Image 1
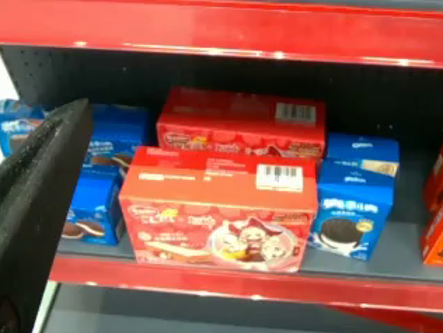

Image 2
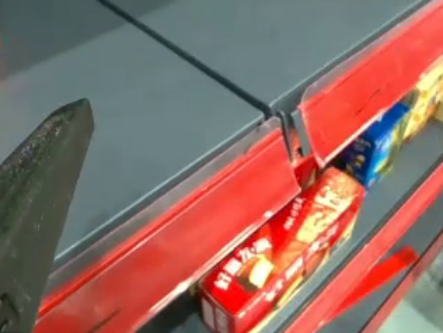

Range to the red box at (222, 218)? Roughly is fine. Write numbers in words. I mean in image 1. Five hundred sixty millimetres
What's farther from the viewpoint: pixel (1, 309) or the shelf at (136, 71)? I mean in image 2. The shelf at (136, 71)
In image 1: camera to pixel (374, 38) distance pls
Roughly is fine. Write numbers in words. Three hundred thirty-one millimetres
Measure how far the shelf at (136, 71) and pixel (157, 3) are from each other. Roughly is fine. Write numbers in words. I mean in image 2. Seventy-four millimetres
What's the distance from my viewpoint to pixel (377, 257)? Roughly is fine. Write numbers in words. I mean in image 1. Six hundred sixty-three millimetres
